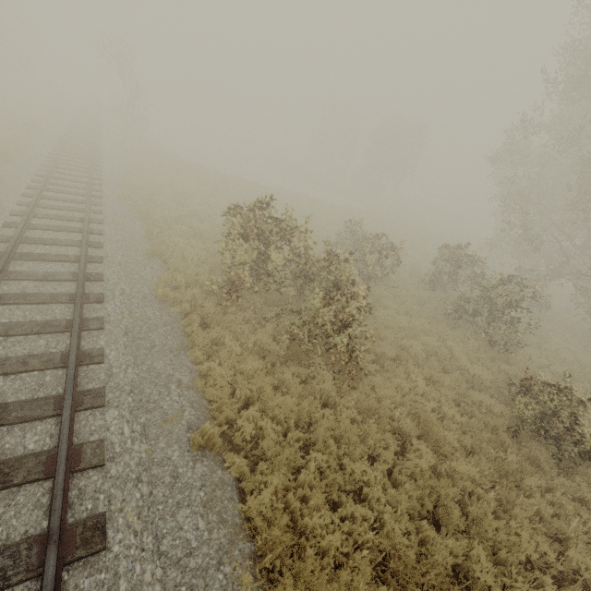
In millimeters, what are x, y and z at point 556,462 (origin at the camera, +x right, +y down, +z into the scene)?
(6697, 4279, 7586)

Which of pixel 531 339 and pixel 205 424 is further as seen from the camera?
pixel 531 339

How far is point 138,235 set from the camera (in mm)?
11117

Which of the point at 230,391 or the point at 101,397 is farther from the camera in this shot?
the point at 230,391

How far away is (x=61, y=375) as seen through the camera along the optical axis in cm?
518

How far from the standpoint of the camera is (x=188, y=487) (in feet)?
14.4

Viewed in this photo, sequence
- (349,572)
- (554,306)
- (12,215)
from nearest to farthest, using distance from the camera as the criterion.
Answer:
1. (349,572)
2. (12,215)
3. (554,306)

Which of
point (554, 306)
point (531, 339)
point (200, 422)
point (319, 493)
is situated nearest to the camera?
point (319, 493)

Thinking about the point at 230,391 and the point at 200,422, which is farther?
the point at 230,391

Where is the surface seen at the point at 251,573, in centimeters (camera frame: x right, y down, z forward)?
(-57, 362, 384)

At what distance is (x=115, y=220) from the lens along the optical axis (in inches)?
456

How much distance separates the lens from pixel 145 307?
7.63m

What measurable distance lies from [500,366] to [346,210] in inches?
868

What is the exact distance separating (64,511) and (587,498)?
9.73m

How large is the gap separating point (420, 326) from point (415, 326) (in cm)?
121

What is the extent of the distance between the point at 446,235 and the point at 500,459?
31780mm

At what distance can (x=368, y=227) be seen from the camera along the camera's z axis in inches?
1005

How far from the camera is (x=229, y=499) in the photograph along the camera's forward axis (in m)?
4.51

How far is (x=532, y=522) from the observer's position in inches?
220

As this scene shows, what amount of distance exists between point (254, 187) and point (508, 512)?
86.6 ft

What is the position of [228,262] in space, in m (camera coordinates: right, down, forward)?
(-1.83, -0.90, 8.07)
